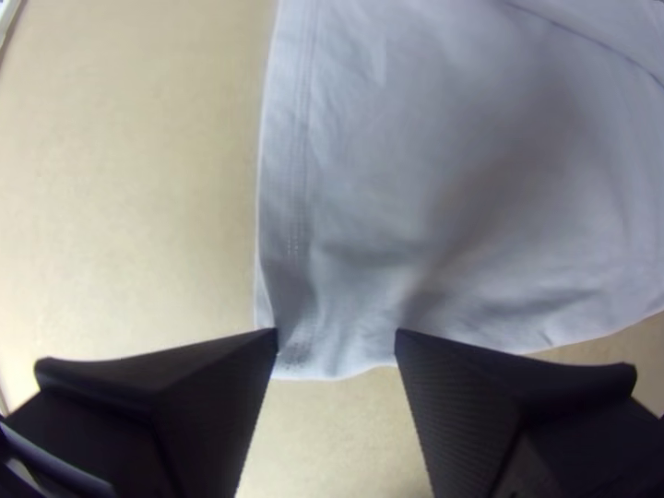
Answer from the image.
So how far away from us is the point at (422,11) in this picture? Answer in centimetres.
That's 12.9 centimetres.
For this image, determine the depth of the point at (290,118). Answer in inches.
The point at (290,118) sits about 4.9 inches away.
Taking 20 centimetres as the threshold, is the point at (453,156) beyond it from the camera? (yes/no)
no
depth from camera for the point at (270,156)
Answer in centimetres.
I'd say 12.4 centimetres.
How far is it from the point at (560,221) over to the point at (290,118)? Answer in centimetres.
Close to 14.6 centimetres.
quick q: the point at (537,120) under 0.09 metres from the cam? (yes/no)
no
